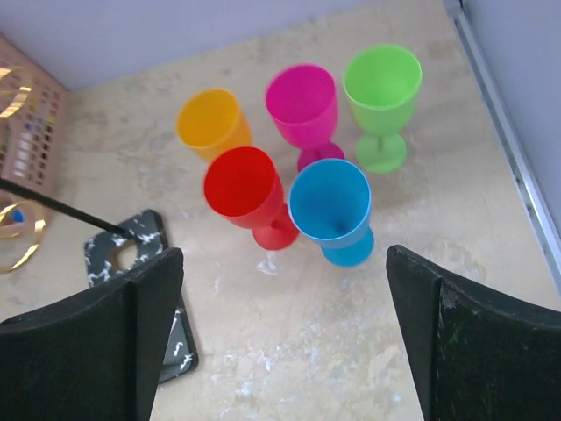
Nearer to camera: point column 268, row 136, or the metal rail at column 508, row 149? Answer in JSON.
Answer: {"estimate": "metal rail at column 508, row 149"}
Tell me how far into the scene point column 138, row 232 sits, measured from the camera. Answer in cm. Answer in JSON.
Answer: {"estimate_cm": 55.5}
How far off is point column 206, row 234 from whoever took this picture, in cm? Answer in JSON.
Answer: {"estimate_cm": 54.5}
